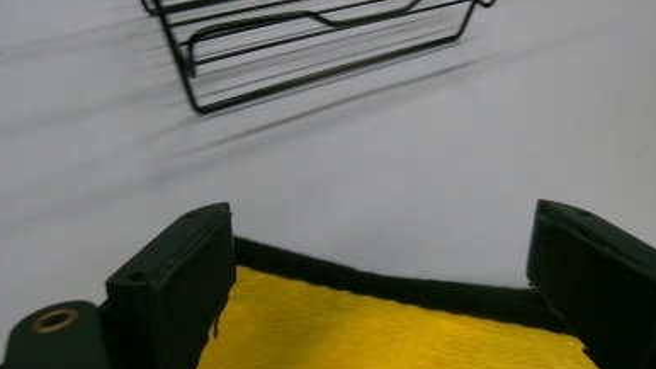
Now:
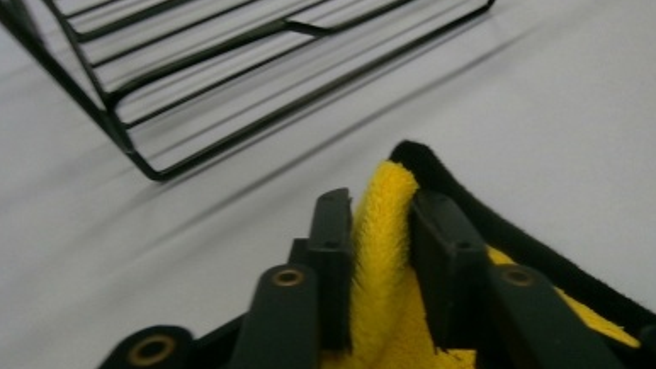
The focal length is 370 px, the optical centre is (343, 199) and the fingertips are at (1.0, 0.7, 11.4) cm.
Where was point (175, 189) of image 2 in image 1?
[210, 120]
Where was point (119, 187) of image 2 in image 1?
[171, 113]
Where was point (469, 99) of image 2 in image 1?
[427, 97]
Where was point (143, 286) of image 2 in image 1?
[178, 177]
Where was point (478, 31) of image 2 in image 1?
[447, 52]
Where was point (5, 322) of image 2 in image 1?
[77, 185]
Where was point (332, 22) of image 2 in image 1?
[338, 18]
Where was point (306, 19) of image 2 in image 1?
[323, 14]
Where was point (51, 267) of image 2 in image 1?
[114, 156]
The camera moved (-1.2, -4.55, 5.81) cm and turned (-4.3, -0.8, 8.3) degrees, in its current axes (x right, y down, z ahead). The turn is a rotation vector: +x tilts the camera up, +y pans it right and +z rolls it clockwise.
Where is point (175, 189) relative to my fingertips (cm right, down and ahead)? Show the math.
Match in image 1: (210, 120)
Lens distortion: small
Without the rotation = (210, 120) rotated by (4.3, 0.8, -8.3) degrees = (201, 111)
Parallax in y = 111 − 189 = -78 px
Pixels from centre = 111 − 199 = -88 px
Depth = (focal length × move down − pixels from centre × move ahead) / parallax = (370 × (-4.55) − (-88) × 5.81) / (-78) = (-1683.5 − (-511.28)) / (-78) = -1172.22 / (-78) = 15.0 cm
Right of the camera = (x − centre x) × depth / focal length = (175 − 343) × 15.0 / 370 = -6.8 cm
Down from the camera = (y − centre y) × depth / focal length = (189 − 199) × 15.0 / 370 = -0.4 cm
Offset = (right, down, depth) − fingertips = (-6.8, -0.4, 15.0) − (1.0, 0.7, 11.4) = (-7.8, -1.1, 3.6) cm
Would closing now pinch that exact spot? no
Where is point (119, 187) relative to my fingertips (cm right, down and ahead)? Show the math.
Match in image 1: (171, 113)
Lens distortion: small
Without the rotation = (171, 113) rotated by (4.3, 0.8, -8.3) degrees = (161, 110)
Parallax in y = 110 − 187 = -77 px
Pixels from centre = 110 − 199 = -89 px
Depth = (focal length × move down − pixels from centre × move ahead) / parallax = (370 × (-4.55) − (-89) × 5.81) / (-77) = (-1683.5 − (-517.09)) / (-77) = -1166.41 / (-77) = 15.1 cm
Right of the camera = (x − centre x) × depth / focal length = (119 − 343) × 15.1 / 370 = -9.1 cm
Down from the camera = (y − centre y) × depth / focal length = (187 − 199) × 15.1 / 370 = -0.5 cm
Offset = (right, down, depth) − fingertips = (-9.1, -0.5, 15.1) − (1.0, 0.7, 11.4) = (-10.1, -1.2, 3.7) cm
Would closing now pinch that exact spot? no
